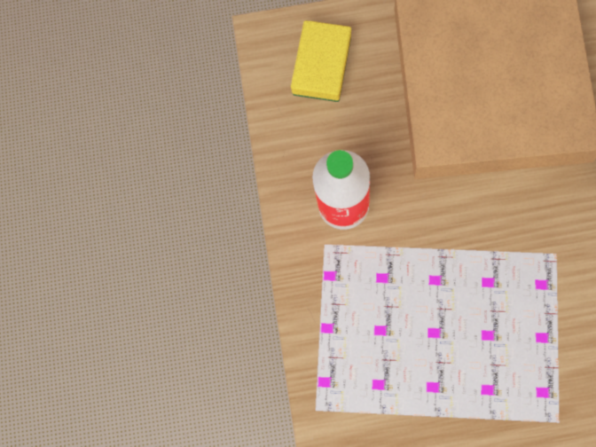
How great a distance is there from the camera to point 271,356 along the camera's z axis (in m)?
1.805

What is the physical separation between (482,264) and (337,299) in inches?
7.52

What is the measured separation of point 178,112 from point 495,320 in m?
1.097

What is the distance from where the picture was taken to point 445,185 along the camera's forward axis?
3.660 ft

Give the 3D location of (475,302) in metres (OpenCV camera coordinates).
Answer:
(0.225, 0.100, 1.075)

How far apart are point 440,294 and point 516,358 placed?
4.84 inches

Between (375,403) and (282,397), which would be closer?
(375,403)

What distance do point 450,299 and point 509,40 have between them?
34.5cm

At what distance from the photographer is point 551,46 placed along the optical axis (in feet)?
3.600

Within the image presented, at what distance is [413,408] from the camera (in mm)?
1049

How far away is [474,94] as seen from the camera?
108.9 cm

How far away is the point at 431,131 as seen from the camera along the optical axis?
1081 millimetres

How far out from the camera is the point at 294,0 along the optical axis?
2006 mm

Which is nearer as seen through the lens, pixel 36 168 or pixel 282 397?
pixel 282 397

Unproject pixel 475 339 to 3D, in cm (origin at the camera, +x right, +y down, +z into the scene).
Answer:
(22.2, 14.5, 106.3)

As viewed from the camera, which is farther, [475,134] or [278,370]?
[278,370]

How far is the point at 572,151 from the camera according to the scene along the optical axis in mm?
1061
